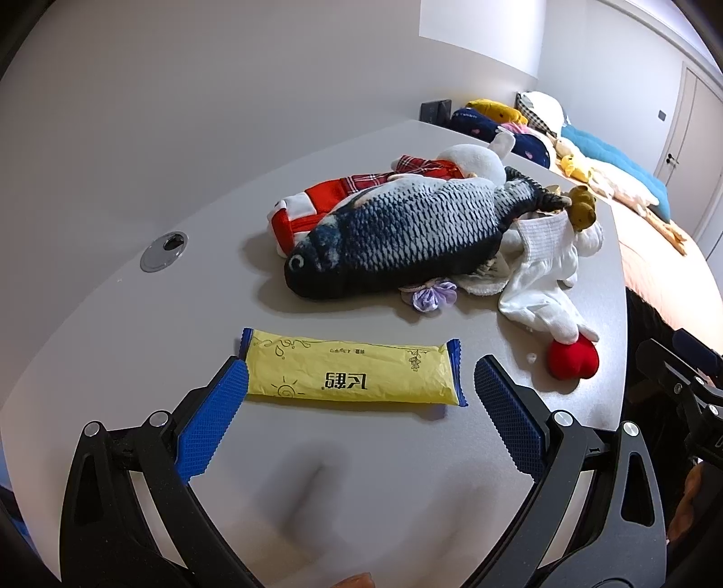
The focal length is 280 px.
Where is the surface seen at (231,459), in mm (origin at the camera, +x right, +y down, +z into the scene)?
(-81, 105, 133)

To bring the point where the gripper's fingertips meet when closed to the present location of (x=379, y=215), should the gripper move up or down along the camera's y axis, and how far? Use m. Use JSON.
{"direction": "up", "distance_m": 0.085}

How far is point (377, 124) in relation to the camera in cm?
49.6

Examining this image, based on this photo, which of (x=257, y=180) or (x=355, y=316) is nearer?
(x=355, y=316)

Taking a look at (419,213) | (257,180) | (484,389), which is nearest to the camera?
(484,389)

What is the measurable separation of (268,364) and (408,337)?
9.8 centimetres

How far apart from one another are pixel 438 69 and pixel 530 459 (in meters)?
0.781

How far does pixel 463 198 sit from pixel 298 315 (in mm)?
154

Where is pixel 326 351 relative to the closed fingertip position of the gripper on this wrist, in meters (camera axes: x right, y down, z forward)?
(-0.022, 0.004, 0.037)

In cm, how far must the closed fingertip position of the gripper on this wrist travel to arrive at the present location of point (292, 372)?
5.5

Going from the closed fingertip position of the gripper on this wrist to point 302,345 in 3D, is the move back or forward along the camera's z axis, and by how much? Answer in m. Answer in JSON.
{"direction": "forward", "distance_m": 0.040}

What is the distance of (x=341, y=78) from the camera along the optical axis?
0.358 meters

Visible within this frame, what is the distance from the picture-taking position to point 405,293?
0.691 ft

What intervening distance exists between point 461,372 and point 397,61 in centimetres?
56.8

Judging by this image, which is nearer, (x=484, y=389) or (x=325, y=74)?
(x=484, y=389)

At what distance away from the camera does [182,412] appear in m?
0.068

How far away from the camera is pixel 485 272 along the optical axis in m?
0.208

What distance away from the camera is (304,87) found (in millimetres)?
321

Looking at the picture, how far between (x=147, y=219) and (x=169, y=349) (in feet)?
0.580

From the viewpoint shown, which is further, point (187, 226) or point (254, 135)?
point (254, 135)

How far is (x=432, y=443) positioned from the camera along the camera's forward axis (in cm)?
14.6

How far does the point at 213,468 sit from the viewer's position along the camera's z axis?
0.418 feet

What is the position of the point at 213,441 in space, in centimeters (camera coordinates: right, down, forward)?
(-5.1, 5.2, 7.4)

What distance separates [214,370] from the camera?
17.2cm

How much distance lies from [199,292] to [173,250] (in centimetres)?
8.6

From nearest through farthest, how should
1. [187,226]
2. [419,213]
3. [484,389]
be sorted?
[484,389] < [419,213] < [187,226]

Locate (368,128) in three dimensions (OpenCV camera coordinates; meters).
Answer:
(0.009, -0.311, 0.482)
